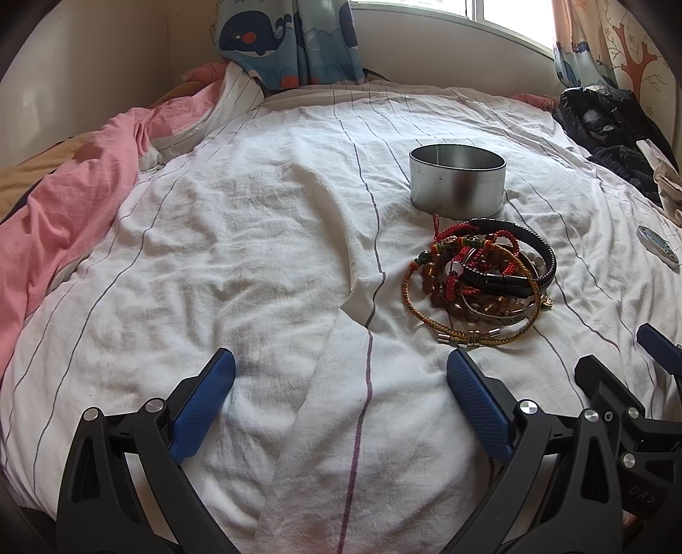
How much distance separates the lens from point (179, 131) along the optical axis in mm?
416

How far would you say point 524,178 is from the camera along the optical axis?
0.267 m

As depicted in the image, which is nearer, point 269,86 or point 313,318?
point 313,318

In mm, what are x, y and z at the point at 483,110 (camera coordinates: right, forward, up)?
(459, 616, 533)

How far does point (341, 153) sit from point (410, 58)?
921 millimetres

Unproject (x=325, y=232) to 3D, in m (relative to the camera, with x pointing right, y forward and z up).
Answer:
(-0.010, 0.185, 0.032)

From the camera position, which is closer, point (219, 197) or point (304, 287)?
point (304, 287)

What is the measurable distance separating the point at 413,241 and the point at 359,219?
43mm

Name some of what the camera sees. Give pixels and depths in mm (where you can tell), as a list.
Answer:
- round open silver tin [457,181]: 191 mm
- pink quilt [64,205]
- white striped bed sheet [256,256]: 166 mm

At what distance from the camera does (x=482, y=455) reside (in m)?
0.068

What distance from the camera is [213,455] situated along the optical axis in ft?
0.247

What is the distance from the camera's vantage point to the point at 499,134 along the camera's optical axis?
51.5 centimetres

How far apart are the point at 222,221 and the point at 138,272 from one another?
8.7 centimetres

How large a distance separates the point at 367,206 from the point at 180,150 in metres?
0.497

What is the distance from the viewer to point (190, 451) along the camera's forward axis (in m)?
0.060

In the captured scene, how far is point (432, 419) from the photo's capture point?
8.1cm

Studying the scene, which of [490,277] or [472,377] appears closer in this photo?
[472,377]

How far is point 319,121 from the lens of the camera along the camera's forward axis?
528 millimetres
